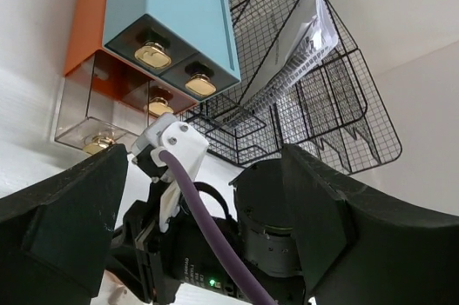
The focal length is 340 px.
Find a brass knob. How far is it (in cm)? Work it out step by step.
Pixel: (151, 54)
Endpoints: (146, 64), (163, 47)
Span in the image = √((163 − 146)² + (64 − 47)²) = 24 px
True span ≈ 2.6 cm
Distance = focal length × true span ÷ span in the image = 340 × 2.6 ÷ 24 = 36.8 cm
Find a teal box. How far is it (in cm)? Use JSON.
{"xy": [166, 2], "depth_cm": 36.5}
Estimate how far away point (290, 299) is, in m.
0.229
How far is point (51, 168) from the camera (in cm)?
34.5
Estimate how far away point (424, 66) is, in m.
0.947
